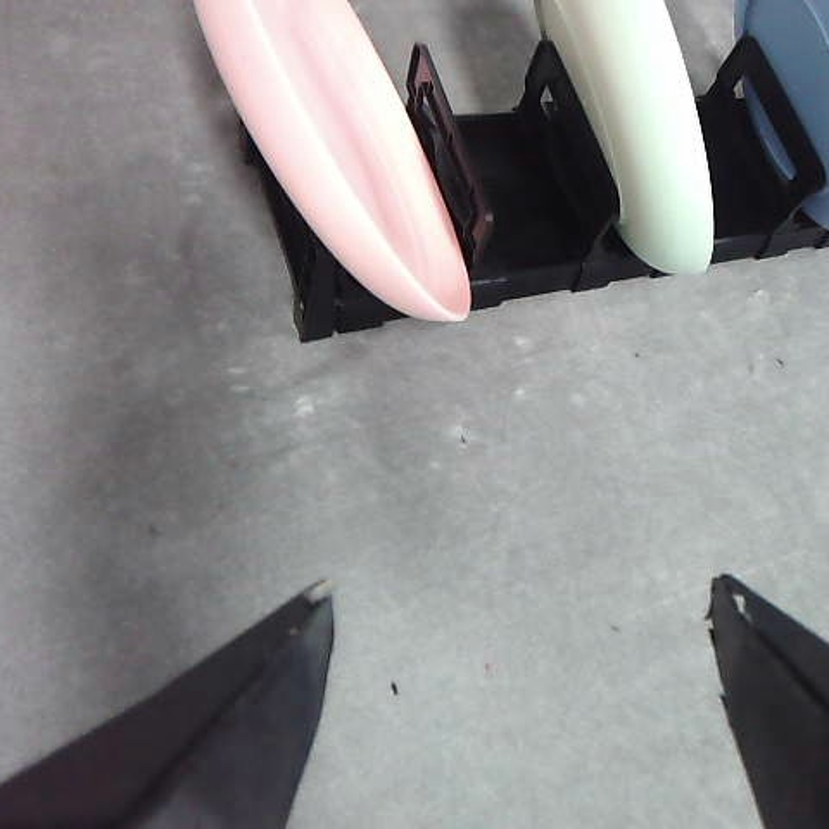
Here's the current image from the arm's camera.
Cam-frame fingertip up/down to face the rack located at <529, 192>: up
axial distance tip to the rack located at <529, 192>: 37.1 cm
